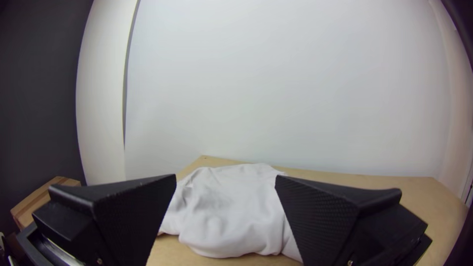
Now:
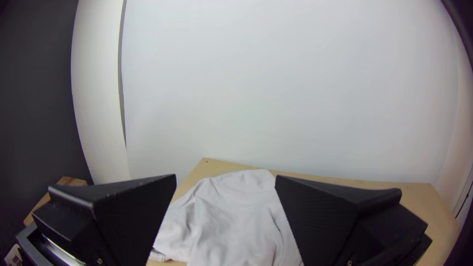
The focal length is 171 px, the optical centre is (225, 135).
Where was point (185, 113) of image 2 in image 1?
[187, 109]
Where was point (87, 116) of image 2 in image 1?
[88, 117]
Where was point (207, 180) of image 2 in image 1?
[205, 168]
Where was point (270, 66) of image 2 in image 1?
[267, 64]
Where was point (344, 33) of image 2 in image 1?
[332, 33]
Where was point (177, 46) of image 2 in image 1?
[182, 47]
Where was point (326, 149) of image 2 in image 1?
[324, 143]
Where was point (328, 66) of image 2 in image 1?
[319, 62]
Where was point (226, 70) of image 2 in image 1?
[227, 68]
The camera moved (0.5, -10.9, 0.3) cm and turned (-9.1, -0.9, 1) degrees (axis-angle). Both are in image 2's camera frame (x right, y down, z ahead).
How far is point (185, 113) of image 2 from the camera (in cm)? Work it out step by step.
In image 1: (187, 109)
Lens distortion: small
With the camera's turn undone = (187, 109) rotated by (9.1, 0.9, -1) degrees = (188, 81)
Shift in y = 81 - 113 = -32 px
Pixels from centre = 81 - 135 = -54 px
Depth = (focal length * move down - pixels from centre * move ahead) / shift = (171 * (-10.9) - (-54) * 0.3) / (-32) = (-1863.9 - (-16.2)) / (-32) = -1847.7 / (-32) = 57.7 cm
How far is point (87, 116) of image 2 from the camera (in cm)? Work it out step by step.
In image 1: (88, 117)
Lens distortion: too large to triangulate
Depth: about 78.3 cm
